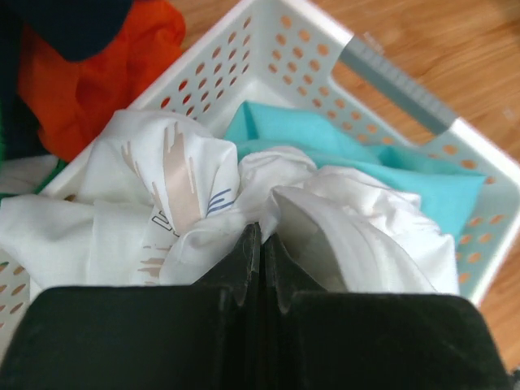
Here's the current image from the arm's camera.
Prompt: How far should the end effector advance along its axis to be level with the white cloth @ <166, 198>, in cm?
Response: 0.5 cm.

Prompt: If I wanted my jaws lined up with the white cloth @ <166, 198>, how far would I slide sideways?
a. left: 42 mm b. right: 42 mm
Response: a. left: 42 mm

